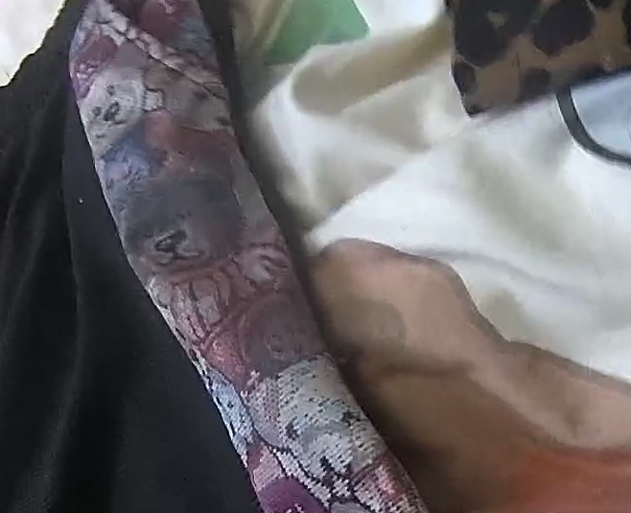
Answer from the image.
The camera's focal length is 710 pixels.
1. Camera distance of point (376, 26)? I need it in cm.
24.3 cm
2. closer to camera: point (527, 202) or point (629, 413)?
point (629, 413)
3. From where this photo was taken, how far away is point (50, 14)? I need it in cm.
43.9 cm
